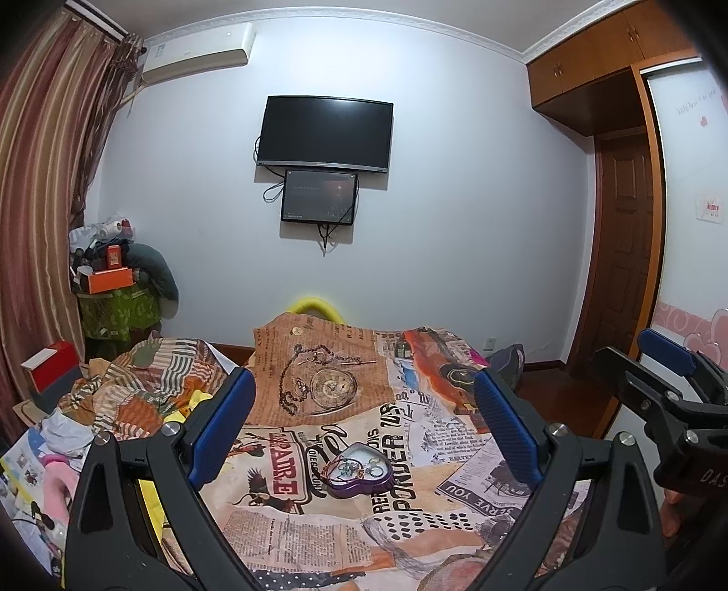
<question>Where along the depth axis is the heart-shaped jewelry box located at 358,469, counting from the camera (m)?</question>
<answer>0.367 meters</answer>
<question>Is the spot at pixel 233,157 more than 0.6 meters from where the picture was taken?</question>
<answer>yes</answer>
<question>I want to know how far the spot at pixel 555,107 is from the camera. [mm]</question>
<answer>1303 millimeters</answer>
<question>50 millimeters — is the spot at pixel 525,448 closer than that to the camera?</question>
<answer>no</answer>
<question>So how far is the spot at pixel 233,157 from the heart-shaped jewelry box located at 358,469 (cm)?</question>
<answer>165.1 centimeters</answer>
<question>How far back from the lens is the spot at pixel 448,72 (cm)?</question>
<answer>136.7 centimeters</answer>
